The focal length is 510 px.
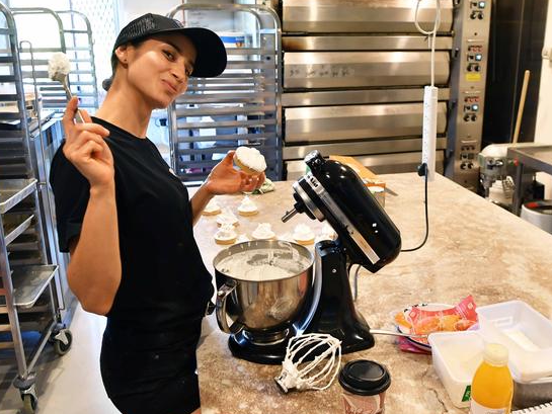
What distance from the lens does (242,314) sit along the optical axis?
113 cm

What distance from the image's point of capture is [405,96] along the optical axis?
13.1 ft

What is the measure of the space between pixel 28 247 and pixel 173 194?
6.30 ft

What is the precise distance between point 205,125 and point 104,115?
2.49 m

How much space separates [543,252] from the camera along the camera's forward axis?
68.8 inches

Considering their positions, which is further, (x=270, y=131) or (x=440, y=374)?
(x=270, y=131)

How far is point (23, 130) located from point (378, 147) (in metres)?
2.57

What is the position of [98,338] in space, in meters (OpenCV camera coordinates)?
(-1.01, 0.75, 2.95)

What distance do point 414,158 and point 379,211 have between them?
3.13m

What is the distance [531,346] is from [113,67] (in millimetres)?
1085

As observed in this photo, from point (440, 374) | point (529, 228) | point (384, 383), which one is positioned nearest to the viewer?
point (384, 383)

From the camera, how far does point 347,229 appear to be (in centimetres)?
118

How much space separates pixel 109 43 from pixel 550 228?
4.82m

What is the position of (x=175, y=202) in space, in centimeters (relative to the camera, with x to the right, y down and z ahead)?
(-22, -1, 112)

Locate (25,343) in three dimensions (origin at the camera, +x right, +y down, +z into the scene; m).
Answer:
(-1.41, 0.77, 2.93)

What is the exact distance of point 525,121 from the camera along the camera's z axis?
402 centimetres

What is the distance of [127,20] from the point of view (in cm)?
525

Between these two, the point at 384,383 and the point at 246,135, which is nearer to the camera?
the point at 384,383

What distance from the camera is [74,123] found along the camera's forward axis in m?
0.89

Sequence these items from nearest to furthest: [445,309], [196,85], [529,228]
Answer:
[445,309] → [529,228] → [196,85]

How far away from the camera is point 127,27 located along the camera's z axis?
1133mm

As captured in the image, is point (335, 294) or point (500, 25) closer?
point (335, 294)

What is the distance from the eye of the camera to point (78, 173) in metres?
0.95
